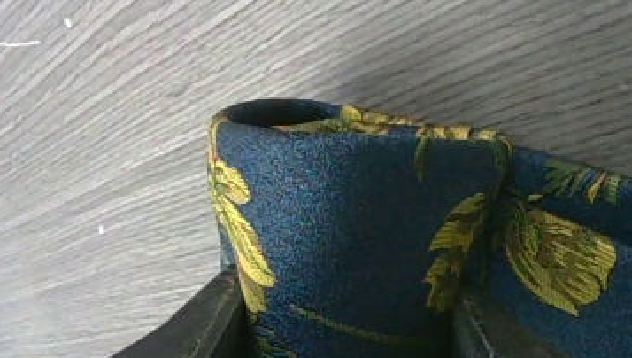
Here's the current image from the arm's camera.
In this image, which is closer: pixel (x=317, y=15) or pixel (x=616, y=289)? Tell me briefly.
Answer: Going with pixel (x=616, y=289).
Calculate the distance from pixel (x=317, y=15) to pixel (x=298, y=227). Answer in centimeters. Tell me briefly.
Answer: Around 8.6 centimeters.
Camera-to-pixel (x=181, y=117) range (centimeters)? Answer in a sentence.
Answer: It's roughly 23.0 centimeters from the lens.
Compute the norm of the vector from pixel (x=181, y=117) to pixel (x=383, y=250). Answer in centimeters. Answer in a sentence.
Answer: It comes to 13.3 centimeters.
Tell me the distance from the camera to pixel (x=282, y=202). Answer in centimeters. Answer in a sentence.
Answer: That's 11.1 centimeters.
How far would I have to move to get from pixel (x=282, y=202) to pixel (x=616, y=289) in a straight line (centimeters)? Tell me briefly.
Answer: Best guess: 6.4 centimeters.
